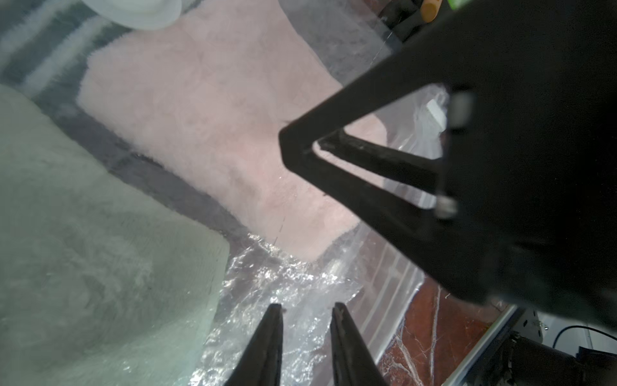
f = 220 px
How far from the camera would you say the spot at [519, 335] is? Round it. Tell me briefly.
Maybe 32 cm.

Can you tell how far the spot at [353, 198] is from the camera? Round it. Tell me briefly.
8 cm or so.

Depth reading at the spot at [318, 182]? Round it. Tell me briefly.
Estimated at 8 cm.

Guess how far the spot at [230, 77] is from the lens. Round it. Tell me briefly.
14 cm.

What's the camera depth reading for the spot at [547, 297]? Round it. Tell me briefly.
Somewhere near 5 cm.

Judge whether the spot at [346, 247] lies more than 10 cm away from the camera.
Yep

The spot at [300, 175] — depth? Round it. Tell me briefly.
Roughly 9 cm from the viewpoint.

